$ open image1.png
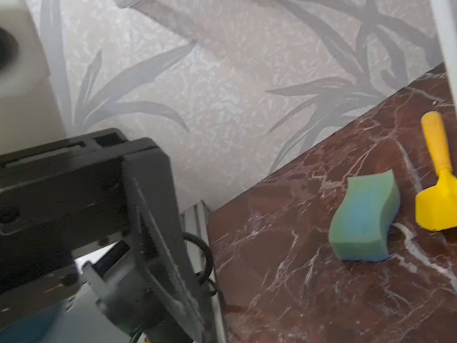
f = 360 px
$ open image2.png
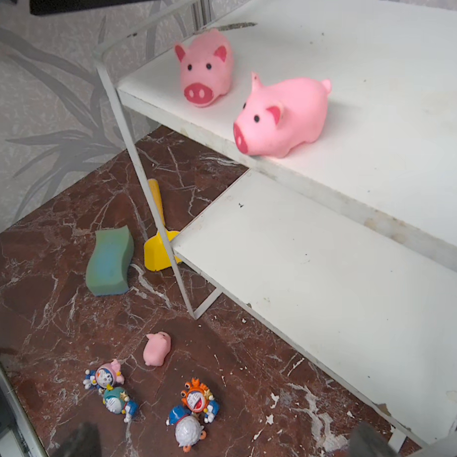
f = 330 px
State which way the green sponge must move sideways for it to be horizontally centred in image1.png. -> Left
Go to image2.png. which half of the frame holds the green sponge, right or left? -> Left
